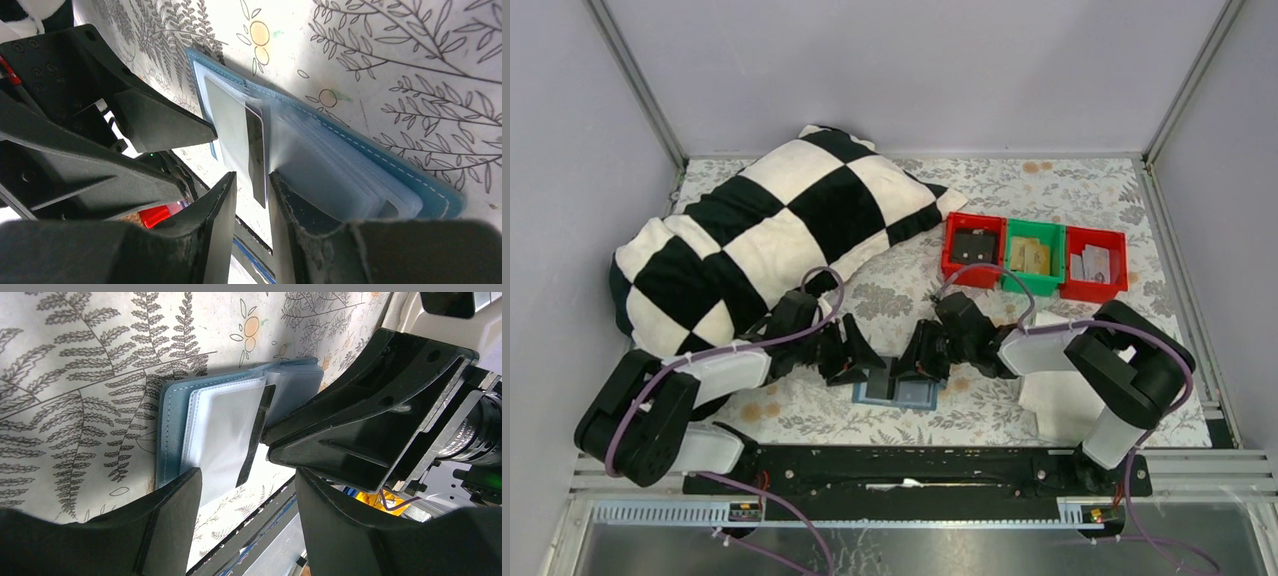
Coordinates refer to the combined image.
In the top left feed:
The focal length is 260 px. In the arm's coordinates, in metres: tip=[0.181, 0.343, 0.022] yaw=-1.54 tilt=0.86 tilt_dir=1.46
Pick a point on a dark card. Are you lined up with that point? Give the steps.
Dark card: at (256, 148)
Spot straight below the gripper: (260, 170)
Gap right in the image ≈ -0.005 m
Gap up in the image ≈ 0.016 m
Image right, in the arm's axes = (cos(yaw), sin(yaw)) = (cos(-1.54), sin(-1.54)) = (0.031, -1.000)
Image up, in the arm's axes = (-sin(yaw), cos(yaw)) = (1.000, 0.031)
Move = gap right × image right + gap up × image up = -0.005 × (0.031, -1.000) + 0.016 × (1.000, 0.031) = (0.016, 0.005) m
Goal = tip + move = (0.181, 0.343) + (0.016, 0.005) = (0.197, 0.348) m
Length of the move = √(0.016² + 0.005²) = 0.017 m
Lined up (within 0.02 m)? 0.017 < 0.02, so yes
